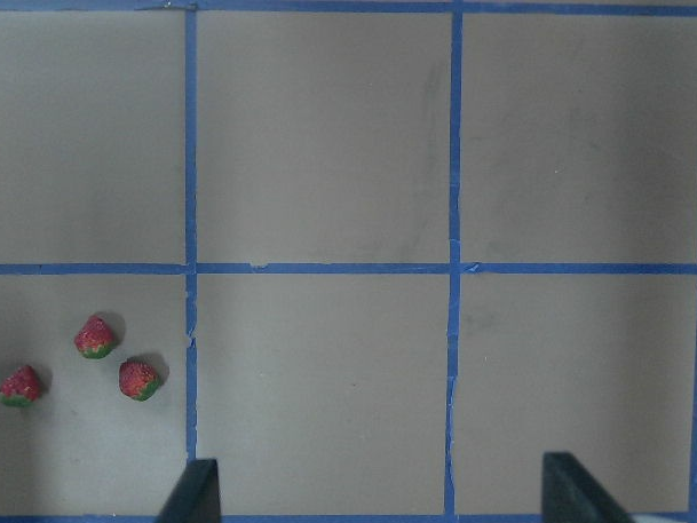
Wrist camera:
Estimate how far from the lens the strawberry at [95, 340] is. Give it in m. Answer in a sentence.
From the lens, the strawberry at [95, 340] is about 0.46 m away.
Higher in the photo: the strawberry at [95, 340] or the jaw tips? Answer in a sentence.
The strawberry at [95, 340] is higher in the photo.
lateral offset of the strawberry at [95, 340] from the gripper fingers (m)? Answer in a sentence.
The lateral move that lines the hand up with the strawberry at [95, 340] is 0.22 m to the left.
